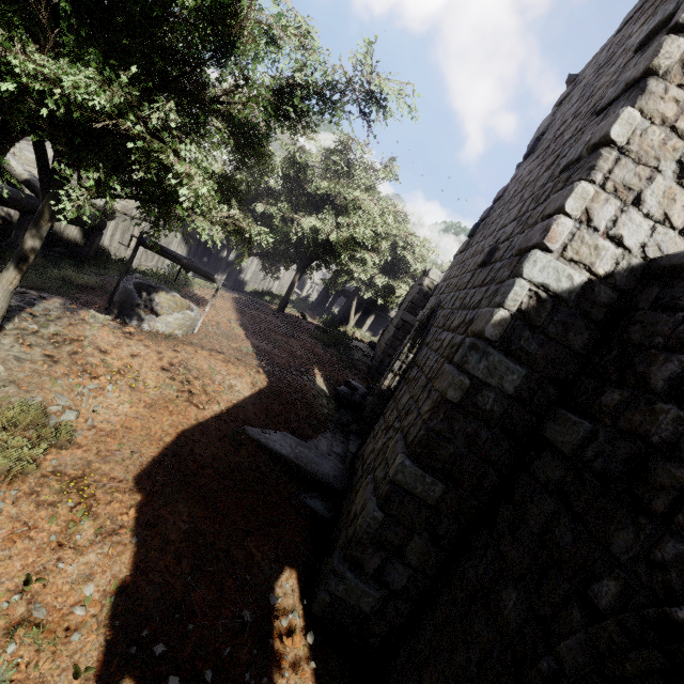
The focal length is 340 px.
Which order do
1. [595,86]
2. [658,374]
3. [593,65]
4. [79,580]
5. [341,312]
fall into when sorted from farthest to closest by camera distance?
[341,312], [593,65], [595,86], [79,580], [658,374]

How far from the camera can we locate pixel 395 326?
48.2 ft

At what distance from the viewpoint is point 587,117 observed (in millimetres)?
4922

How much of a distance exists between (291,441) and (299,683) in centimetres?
377

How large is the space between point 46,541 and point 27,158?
43.9 feet

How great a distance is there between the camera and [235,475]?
18.4ft

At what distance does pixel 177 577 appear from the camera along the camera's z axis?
3936mm

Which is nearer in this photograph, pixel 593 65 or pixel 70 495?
pixel 70 495

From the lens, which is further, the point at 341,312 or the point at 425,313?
the point at 341,312

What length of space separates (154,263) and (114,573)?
61.3ft

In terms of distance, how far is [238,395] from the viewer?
7.27 m

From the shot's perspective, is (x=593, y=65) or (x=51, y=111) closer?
(x=51, y=111)

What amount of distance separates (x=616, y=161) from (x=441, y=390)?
316 centimetres

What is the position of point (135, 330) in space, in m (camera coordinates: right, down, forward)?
(-4.22, -0.23, 6.98)

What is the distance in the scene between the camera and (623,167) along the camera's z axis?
147 inches

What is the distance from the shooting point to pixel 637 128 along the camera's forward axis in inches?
145

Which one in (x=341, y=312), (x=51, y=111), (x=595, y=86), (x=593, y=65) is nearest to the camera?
(x=51, y=111)

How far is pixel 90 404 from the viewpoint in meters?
5.29

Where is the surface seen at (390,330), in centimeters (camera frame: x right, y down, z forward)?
(231, -53, 1622)

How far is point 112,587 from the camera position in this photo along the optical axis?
3586 millimetres

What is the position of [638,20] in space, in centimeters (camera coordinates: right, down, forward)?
(445, -482, 513)

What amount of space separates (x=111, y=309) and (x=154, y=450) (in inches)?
180

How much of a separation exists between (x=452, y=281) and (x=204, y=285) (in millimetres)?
12094
